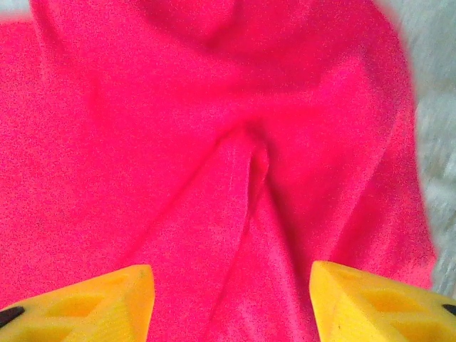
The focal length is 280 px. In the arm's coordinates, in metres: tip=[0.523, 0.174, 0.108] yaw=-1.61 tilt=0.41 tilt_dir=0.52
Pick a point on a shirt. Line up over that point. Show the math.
Shirt: at (246, 172)
Going straight down, the gripper lands at: (260, 216)
Gap right in the image ≈ -0.008 m
Gap up in the image ≈ 0.027 m
Image right, in the arm's axes = (cos(yaw), sin(yaw)) = (cos(-1.61), sin(-1.61)) = (-0.039, -0.999)
Image up, in the arm's axes = (-sin(yaw), cos(yaw)) = (0.999, -0.039)
Move = gap right × image right + gap up × image up = -0.008 × (-0.039, -0.999) + 0.027 × (0.999, -0.039) = (0.027, 0.007) m
New position = tip + move = (0.523, 0.174) + (0.027, 0.007) = (0.550, 0.181) m
Length of the move = √(0.027² + 0.007²) = 0.028 m
Lined up to begin with (within 0.02 m)? 0.028 ≥ 0.02, so no
